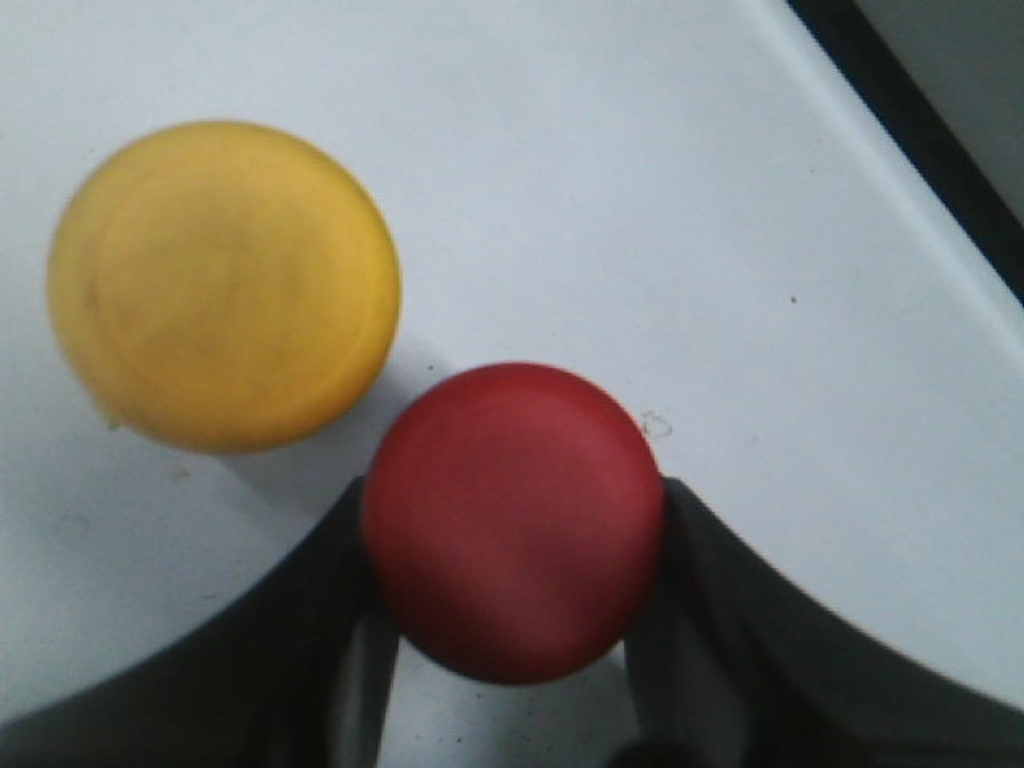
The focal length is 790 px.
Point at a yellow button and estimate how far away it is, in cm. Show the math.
Pixel: (226, 295)
Endpoints: (224, 122), (224, 450)
Apparent size = 450 - 122 = 328 px
True size ≈ 3.7 cm
Distance = focal length * true size / apparent size = 790 * 3.7 / 328 = 8.9 cm
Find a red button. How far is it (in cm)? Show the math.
Pixel: (514, 520)
Endpoints: (512, 364), (512, 682)
Apparent size = 682 - 364 = 318 px
True size ≈ 4.1 cm
Distance = focal length * true size / apparent size = 790 * 4.1 / 318 = 10.2 cm
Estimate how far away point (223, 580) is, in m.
0.156
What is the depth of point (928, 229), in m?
0.236
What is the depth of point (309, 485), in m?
0.163
